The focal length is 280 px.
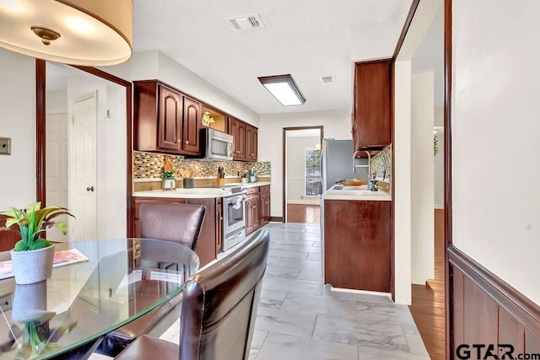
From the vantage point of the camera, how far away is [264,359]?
1639 millimetres

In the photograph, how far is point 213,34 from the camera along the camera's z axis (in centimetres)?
276

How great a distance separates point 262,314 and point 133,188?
2.13 metres

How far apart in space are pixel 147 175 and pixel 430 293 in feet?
11.1

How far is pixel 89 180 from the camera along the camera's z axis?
329 cm

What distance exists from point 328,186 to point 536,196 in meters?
4.53

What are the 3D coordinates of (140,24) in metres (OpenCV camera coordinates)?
(-1.20, -1.44, 2.55)

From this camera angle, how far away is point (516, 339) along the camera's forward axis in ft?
2.18

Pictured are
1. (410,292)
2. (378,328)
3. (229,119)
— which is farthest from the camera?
(229,119)

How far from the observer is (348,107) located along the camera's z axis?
5801 millimetres

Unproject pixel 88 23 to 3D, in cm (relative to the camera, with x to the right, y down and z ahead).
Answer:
(-77, -67, 117)

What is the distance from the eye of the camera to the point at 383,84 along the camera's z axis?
2.50m

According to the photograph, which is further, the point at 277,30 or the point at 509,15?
the point at 277,30

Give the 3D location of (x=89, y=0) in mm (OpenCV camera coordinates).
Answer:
(-649, -647, 993)

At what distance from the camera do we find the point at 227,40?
9.45 ft

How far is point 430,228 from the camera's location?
103 inches

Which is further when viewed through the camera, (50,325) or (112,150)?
(112,150)

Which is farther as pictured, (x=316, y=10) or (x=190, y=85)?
(x=190, y=85)

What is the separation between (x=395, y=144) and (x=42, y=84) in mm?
2980

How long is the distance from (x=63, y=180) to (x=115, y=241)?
287 cm

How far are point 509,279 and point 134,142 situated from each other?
345cm

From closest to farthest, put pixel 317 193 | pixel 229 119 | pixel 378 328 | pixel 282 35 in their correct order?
pixel 378 328 → pixel 282 35 → pixel 229 119 → pixel 317 193

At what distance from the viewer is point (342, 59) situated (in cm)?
334
